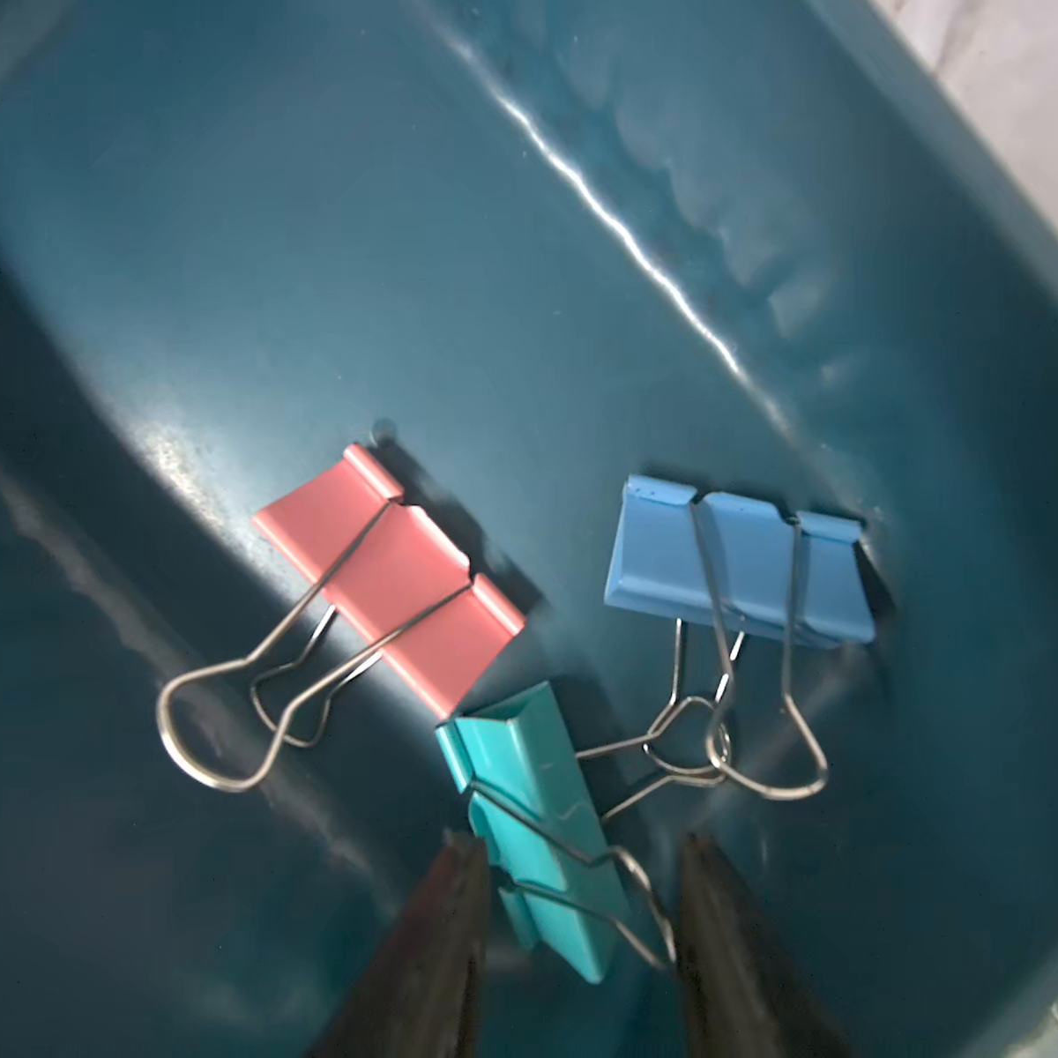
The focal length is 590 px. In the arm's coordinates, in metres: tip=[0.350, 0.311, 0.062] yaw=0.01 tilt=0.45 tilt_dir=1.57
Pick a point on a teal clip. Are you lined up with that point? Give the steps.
Teal clip: at (528, 823)
Going straight down, the gripper lands at: (585, 778)
Gap right in the picture ≈ -0.011 m
Gap up in the picture ≈ -0.006 m
Picture right, in the arm's axes = (cos(yaw), sin(yaw)) = (cos(0.01), sin(0.01)) = (1.000, 0.010)
Picture up, in the arm's axes = (-sin(yaw), cos(yaw)) = (-0.010, 1.000)
Move = gap right * picture right + gap up * picture up = -0.011 * (1.000, 0.010) + (-0.006) * (-0.010, 1.000) = (-0.011, -0.006) m
Goal = tip + move = (0.350, 0.311) + (-0.011, -0.006) = (0.339, 0.305) m
Distance to move = sqrt((-0.011)^2 + (-0.006)^2) = 0.013 m
Lined up (within 0.02 m)? 0.013 < 0.02, so yes
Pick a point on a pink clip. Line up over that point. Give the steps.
Pink clip: at (390, 576)
Going straight down, the gripper lands at: (585, 778)
Gap right in the picture ≈ -0.040 m
Gap up in the picture ≈ 0.041 m
Picture right, in the arm's axes = (cos(yaw), sin(yaw)) = (cos(0.01), sin(0.01)) = (1.000, 0.010)
Picture up, in the arm's axes = (-sin(yaw), cos(yaw)) = (-0.010, 1.000)
Move = gap right * picture right + gap up * picture up = -0.040 * (1.000, 0.010) + 0.041 * (-0.010, 1.000) = (-0.040, 0.041) m
Goal = tip + move = (0.350, 0.311) + (-0.040, 0.041) = (0.310, 0.352) m
Distance to move = sqrt((-0.040)^2 + 0.041^2) = 0.057 m
Lined up to begin with (within 0.02 m)? 0.057 >= 0.02, so no
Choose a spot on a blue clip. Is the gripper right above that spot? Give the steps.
Blue clip: at (738, 567)
Going straight down, the gripper lands at: (585, 778)
Gap right in the picture ≈ 0.030 m
Gap up in the picture ≈ 0.044 m
Picture right, in the arm's axes = (cos(yaw), sin(yaw)) = (cos(0.01), sin(0.01)) = (1.000, 0.010)
Picture up, in the arm's axes = (-sin(yaw), cos(yaw)) = (-0.010, 1.000)
Move = gap right * picture right + gap up * picture up = 0.030 * (1.000, 0.010) + 0.044 * (-0.010, 1.000) = (0.030, 0.044) m
Goal = tip + move = (0.350, 0.311) + (0.030, 0.044) = (0.380, 0.355) m
Distance to move = sqrt(0.030^2 + 0.044^2) = 0.053 m
Lined up (within 0.02 m)? 0.053 >= 0.02, so no
